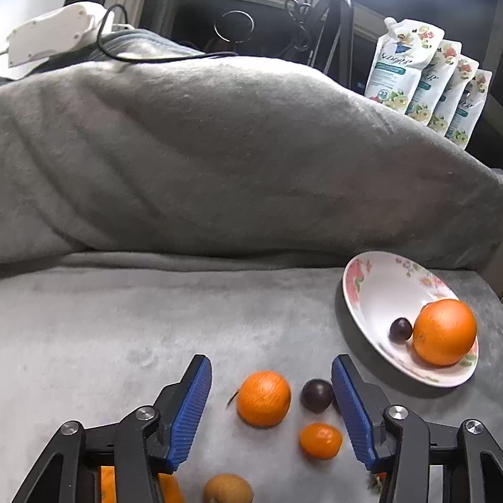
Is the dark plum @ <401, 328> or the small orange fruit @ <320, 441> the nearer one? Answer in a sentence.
From the camera's viewpoint, the closer of the dark plum @ <401, 328> and the small orange fruit @ <320, 441> is the small orange fruit.

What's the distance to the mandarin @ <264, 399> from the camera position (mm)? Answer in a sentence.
In this image, the depth of the mandarin @ <264, 399> is roughly 154 millimeters.

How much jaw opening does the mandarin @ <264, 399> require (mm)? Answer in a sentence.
The physical width of the mandarin @ <264, 399> comes out to 35 millimeters.

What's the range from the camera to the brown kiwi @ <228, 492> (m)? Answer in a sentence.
The z-distance from the camera to the brown kiwi @ <228, 492> is 0.116 meters.

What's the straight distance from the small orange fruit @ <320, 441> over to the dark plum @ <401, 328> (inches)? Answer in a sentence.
The dark plum @ <401, 328> lies at a distance from the small orange fruit @ <320, 441> of about 5.6 inches.

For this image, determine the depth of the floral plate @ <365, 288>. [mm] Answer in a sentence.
The estimated depth of the floral plate @ <365, 288> from the camera is 278 millimeters.

